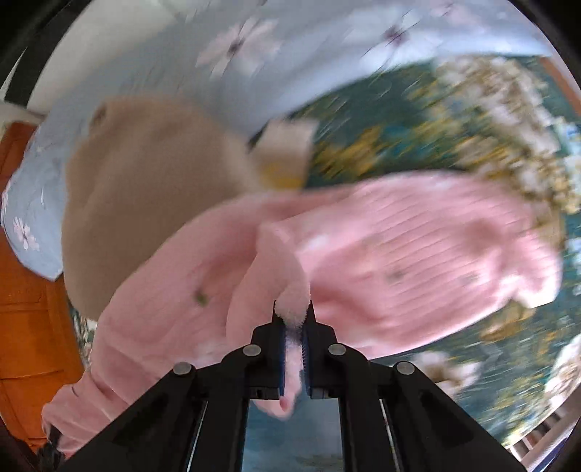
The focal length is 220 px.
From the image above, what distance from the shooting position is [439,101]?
22.8 cm

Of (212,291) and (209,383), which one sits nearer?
(209,383)

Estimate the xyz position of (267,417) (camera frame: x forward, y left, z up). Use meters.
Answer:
(0.291, 0.035, -0.278)

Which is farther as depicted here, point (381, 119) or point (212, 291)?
point (381, 119)

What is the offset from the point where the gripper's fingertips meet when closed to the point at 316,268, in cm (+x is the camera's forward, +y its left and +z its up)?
(9.5, -2.6, 1.6)

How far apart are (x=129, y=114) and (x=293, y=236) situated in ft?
1.201

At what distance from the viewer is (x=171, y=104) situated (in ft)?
0.973

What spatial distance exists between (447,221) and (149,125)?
46.1 cm

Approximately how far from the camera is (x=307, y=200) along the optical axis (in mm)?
234

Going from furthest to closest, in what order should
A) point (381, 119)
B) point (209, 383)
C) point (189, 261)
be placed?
point (381, 119) > point (189, 261) > point (209, 383)

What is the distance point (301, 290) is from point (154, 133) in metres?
0.349

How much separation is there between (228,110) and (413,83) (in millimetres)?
296

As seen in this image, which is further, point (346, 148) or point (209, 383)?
point (346, 148)

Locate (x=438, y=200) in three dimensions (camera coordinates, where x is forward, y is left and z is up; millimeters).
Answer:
(222, -178, 56)

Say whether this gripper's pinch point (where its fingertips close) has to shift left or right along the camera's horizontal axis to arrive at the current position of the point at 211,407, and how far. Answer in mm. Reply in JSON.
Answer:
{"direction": "left", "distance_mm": 24}

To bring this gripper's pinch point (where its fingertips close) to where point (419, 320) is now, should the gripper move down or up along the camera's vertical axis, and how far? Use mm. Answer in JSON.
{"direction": "down", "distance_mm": 46}

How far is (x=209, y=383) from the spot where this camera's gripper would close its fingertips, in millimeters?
71

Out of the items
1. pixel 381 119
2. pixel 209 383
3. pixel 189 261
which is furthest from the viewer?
pixel 381 119

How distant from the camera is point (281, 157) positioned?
0.940 feet

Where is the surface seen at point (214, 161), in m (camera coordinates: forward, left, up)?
(0.297, 0.109, 0.126)

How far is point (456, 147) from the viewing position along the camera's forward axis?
22.2 centimetres

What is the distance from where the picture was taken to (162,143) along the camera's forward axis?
0.939 ft

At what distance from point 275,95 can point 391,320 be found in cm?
34.2

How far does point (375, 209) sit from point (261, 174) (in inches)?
5.99

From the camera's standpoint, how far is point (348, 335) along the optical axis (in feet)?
0.752

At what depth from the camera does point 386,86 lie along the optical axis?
0.830ft

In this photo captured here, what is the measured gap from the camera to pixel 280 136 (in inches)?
11.39
